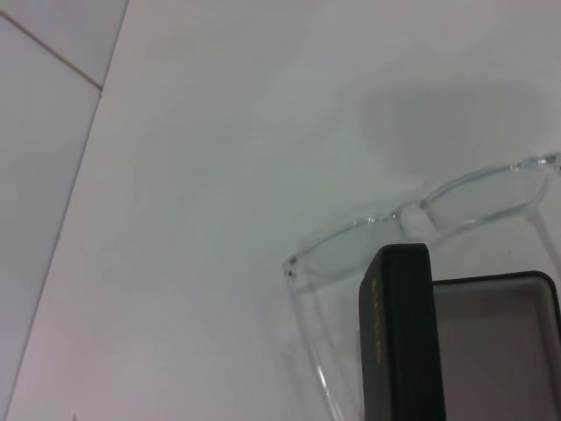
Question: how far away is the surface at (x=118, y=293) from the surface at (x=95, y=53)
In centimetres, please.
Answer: approximately 22.0 centimetres

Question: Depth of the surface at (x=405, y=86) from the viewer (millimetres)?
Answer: approximately 346 millimetres

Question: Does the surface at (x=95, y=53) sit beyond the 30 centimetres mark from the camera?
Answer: yes

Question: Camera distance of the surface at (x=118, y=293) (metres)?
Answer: approximately 0.392 metres

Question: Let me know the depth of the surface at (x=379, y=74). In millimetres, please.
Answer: approximately 358 millimetres

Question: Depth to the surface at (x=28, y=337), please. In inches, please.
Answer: approximately 16.4 inches

